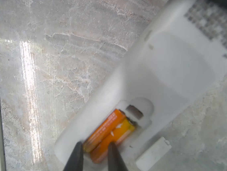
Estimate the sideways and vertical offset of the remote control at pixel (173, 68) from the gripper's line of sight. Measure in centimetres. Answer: I'd say 4.4 cm right and 5.6 cm up.
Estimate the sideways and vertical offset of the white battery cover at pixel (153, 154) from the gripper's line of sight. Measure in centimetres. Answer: I'd say 9.5 cm right and 12.0 cm down.
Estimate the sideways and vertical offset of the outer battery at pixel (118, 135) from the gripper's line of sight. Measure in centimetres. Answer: I'd say 1.7 cm right and 1.1 cm up.
